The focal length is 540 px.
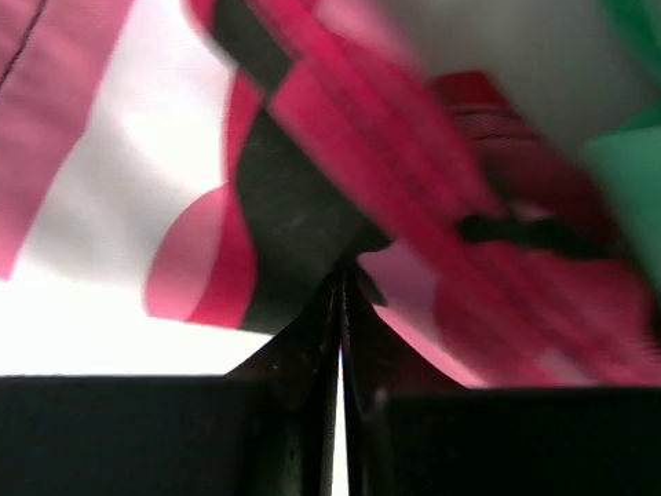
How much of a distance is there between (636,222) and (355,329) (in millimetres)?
52

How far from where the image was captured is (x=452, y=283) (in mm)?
119

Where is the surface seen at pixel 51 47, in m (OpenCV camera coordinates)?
(-0.069, -0.050, 0.132)

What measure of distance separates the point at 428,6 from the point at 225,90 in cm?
5.3

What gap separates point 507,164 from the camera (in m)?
0.126

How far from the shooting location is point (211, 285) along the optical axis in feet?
0.493

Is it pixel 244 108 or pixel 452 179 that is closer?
pixel 452 179

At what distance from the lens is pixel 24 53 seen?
132 mm

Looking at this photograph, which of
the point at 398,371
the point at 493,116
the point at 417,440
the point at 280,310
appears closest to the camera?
the point at 417,440

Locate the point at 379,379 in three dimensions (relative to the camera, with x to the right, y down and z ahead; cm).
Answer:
(0.7, 1.9, 7.8)

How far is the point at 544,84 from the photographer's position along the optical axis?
124 mm

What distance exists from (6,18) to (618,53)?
0.145 metres

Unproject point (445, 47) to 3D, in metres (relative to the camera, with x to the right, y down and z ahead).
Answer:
(0.027, -0.047, 0.123)

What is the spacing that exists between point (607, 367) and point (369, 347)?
5.0cm

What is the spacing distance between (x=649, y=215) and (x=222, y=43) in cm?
9.6

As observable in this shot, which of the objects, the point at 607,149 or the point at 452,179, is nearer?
the point at 607,149

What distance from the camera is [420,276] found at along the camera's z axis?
0.124m

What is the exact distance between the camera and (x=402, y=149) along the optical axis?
111 mm

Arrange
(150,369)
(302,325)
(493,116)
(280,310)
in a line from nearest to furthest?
1. (302,325)
2. (493,116)
3. (280,310)
4. (150,369)

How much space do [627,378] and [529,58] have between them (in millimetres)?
72

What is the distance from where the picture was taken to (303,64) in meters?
0.112

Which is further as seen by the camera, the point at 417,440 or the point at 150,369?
the point at 150,369

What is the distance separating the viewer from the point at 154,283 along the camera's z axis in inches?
6.18
